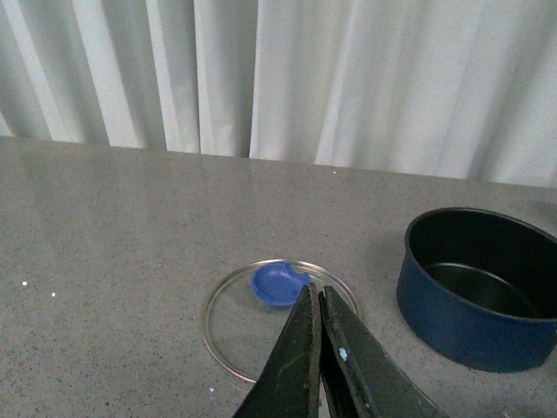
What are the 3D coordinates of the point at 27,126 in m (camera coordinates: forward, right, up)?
(0.822, -0.548, 0.181)

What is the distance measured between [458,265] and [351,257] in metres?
0.130

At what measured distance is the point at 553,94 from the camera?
58.0 centimetres

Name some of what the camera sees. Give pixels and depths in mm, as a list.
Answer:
- pot (493,290): 427 mm
- lid (240,326): 385 mm

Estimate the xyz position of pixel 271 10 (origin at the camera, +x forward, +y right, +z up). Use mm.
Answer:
(574, -10, 301)

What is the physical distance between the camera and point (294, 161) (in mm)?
747

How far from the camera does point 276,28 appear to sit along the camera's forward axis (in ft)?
1.934

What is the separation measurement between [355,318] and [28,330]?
41.3cm

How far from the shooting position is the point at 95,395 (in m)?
0.316

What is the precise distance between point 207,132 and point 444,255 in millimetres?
476

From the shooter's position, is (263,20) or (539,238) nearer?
(539,238)

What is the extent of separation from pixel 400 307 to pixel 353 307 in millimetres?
50

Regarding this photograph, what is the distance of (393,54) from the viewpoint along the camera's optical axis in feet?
2.000

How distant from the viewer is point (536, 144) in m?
0.627

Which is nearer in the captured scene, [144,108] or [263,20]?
[263,20]

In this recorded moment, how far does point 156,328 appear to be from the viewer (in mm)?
381

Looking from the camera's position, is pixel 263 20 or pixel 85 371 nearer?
pixel 85 371

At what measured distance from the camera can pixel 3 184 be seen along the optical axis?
2.139 feet
